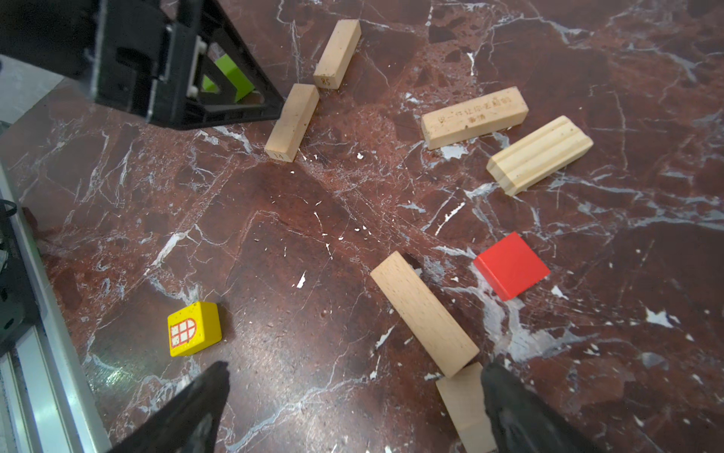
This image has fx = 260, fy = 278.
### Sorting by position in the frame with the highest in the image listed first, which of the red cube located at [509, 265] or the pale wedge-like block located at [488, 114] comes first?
The pale wedge-like block.

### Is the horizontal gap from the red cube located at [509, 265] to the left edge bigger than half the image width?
Yes.

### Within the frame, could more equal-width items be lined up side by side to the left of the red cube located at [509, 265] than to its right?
Yes.

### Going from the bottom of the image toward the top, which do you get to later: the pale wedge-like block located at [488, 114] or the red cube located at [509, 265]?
The pale wedge-like block.

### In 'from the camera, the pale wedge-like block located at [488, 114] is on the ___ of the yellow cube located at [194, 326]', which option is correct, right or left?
Right.

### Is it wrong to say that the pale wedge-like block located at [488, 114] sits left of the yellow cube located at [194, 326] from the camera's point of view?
Yes.

